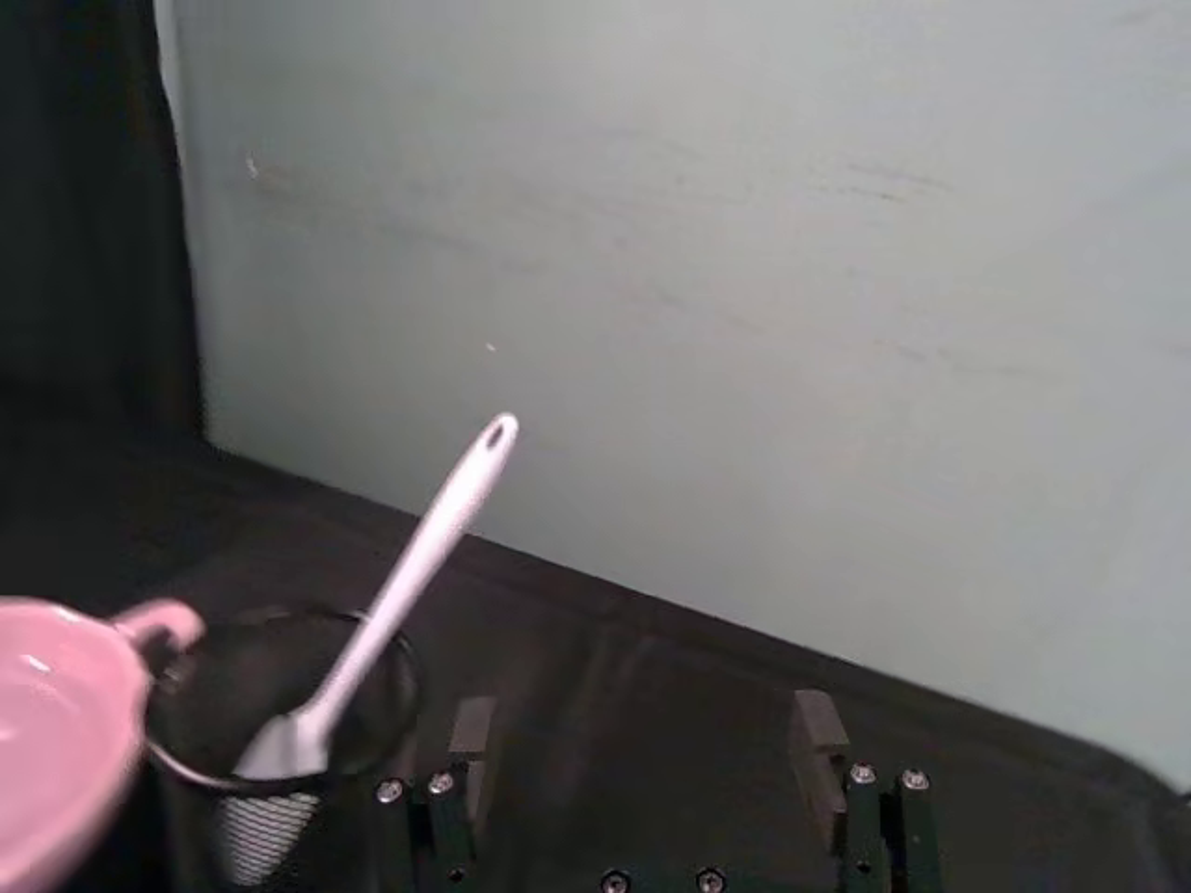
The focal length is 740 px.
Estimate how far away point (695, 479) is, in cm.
79.6
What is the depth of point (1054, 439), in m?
0.666
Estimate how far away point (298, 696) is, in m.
0.294
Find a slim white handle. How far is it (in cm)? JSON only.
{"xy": [473, 479], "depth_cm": 27.1}
